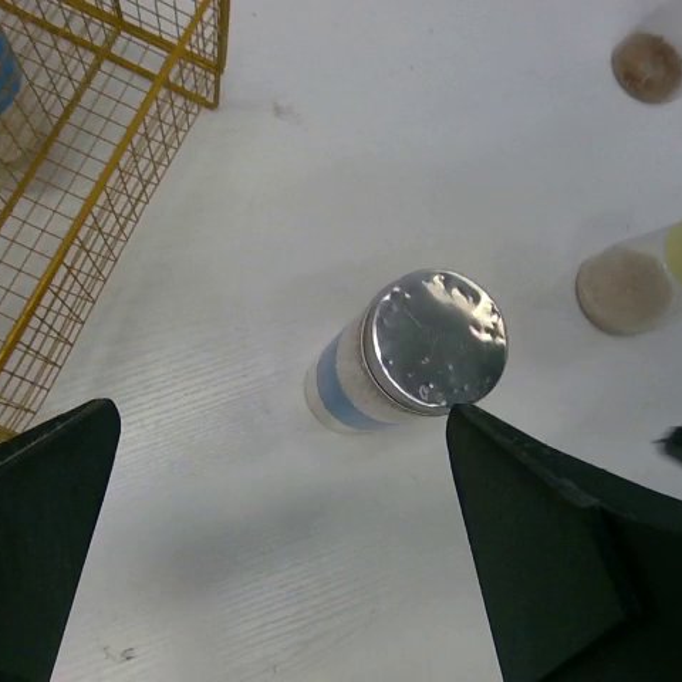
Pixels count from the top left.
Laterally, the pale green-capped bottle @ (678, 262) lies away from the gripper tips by 0.219 m to the right.
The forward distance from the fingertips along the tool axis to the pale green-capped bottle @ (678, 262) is 0.157 m.
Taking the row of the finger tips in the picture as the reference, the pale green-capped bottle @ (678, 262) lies above it.
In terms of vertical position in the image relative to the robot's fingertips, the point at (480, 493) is further down.
